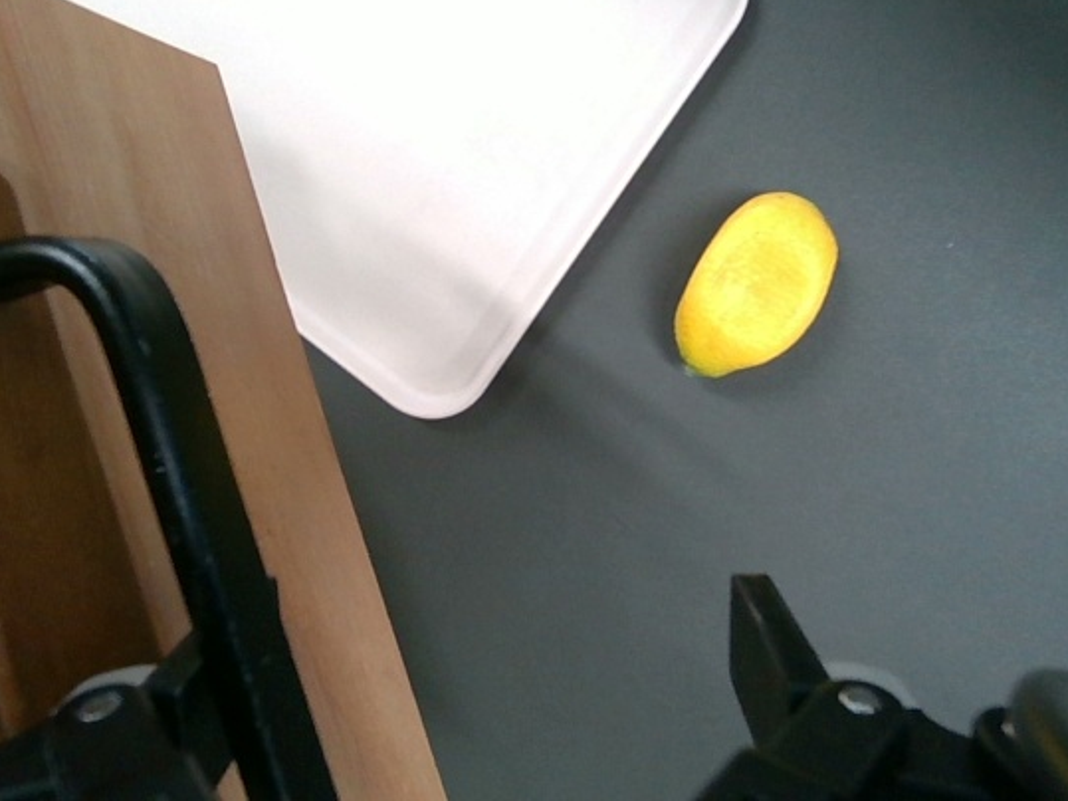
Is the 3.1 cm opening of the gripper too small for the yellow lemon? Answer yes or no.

yes

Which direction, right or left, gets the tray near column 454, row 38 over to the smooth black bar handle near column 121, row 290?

left

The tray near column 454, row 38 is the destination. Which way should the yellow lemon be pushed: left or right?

left

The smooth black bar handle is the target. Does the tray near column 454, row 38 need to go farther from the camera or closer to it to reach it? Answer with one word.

closer

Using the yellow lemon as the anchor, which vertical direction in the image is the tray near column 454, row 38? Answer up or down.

up

